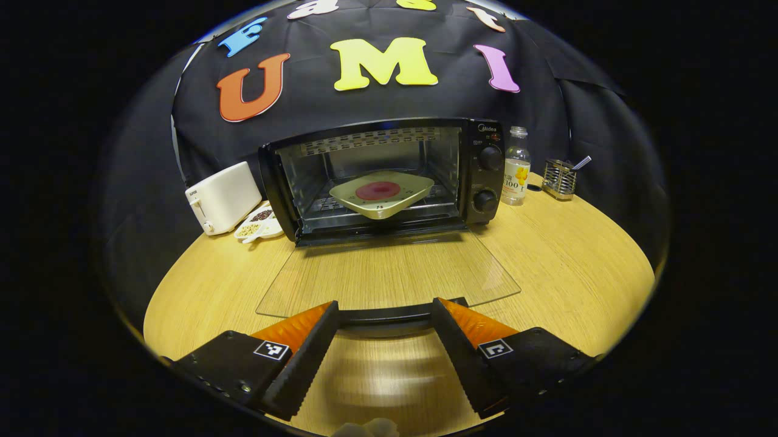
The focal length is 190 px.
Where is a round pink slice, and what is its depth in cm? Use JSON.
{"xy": [379, 190], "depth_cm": 29.4}
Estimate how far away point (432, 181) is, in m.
0.289
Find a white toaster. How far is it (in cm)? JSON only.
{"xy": [222, 196], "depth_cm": 33.4}
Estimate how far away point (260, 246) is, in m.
0.313
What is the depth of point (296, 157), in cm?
26.1
